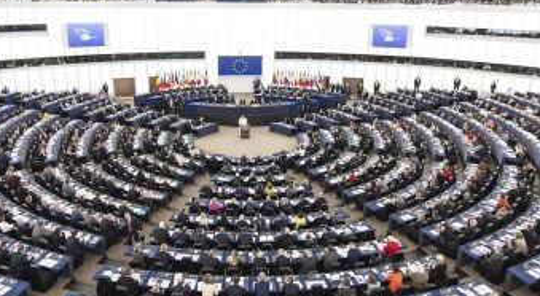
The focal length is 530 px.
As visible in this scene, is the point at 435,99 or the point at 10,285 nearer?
the point at 10,285

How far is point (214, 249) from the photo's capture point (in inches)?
621

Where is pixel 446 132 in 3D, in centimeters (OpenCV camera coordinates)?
(980, -80, 2973)

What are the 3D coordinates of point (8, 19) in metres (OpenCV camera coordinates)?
(-19.70, -9.61, 40.36)

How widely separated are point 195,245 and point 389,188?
903cm

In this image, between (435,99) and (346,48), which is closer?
(435,99)

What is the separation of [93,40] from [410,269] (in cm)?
3689

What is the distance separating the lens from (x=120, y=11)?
146 ft

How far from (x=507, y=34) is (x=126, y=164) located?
30.7 metres

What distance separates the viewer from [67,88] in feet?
144

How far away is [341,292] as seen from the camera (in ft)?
41.5

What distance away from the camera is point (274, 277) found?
13.4m

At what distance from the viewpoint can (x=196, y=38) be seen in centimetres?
4743

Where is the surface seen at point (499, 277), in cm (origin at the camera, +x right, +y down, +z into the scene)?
(648, 368, 1491)

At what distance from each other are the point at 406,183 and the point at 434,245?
5550 mm

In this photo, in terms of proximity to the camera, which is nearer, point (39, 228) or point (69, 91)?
point (39, 228)

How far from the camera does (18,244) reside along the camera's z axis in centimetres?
1474

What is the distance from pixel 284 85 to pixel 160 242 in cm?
3133

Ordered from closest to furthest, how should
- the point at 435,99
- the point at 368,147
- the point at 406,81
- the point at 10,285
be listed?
the point at 10,285 < the point at 368,147 < the point at 435,99 < the point at 406,81

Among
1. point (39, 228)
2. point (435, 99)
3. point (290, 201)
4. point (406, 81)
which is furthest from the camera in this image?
point (406, 81)

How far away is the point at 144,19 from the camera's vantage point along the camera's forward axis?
45562 millimetres

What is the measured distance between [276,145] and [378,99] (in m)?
10.8

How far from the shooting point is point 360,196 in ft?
68.8
